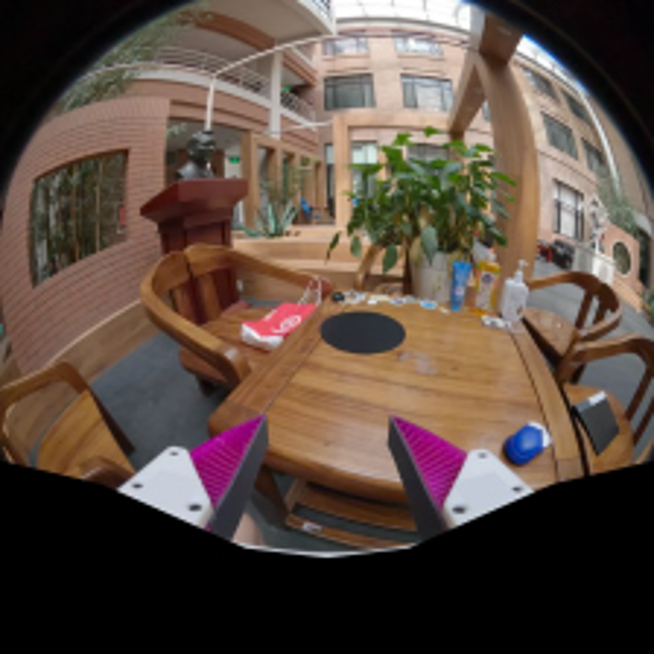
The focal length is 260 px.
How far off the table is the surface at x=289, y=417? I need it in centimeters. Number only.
0.0
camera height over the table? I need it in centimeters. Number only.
31.8
